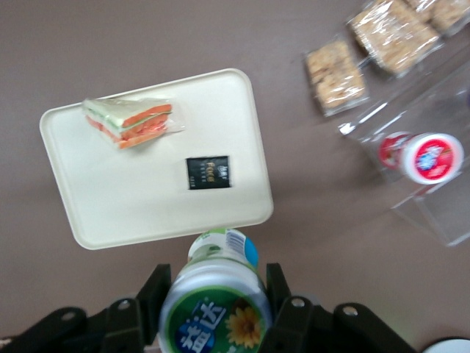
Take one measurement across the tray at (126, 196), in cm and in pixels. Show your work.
Physical size ≈ 38.8 cm
Edges: (58, 188), (262, 141)
Size in the image = √((262 − 58)² + (188 − 141)²) = 209 px
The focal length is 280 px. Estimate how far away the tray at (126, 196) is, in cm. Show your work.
Depth = focal length × physical size / size in the image = 280 × 38.8 / 209 = 52.0 cm
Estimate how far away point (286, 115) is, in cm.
46.9
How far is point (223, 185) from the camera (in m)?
0.471
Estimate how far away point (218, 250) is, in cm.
16.3
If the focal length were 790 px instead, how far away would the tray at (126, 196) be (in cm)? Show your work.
Depth = focal length × physical size / size in the image = 790 × 38.8 / 209 = 146.7 cm
